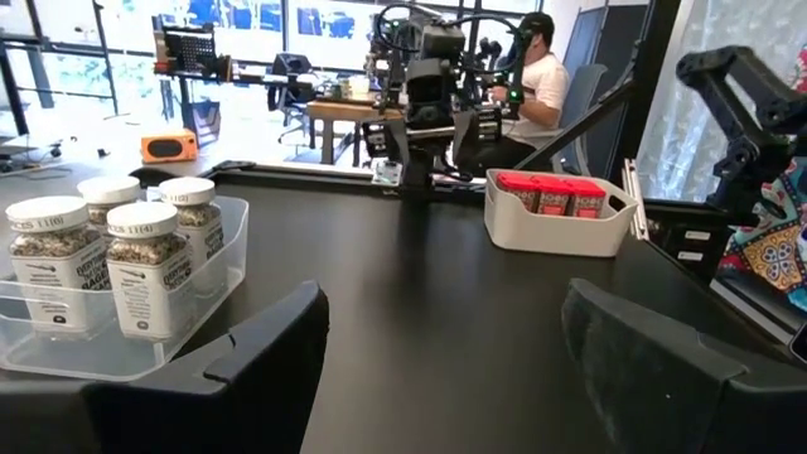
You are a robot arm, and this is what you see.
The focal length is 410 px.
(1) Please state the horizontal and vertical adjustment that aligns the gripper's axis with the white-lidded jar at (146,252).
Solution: 19.2cm to the left; 5.5cm down
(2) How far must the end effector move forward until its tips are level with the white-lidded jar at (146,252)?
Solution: ~16.3cm
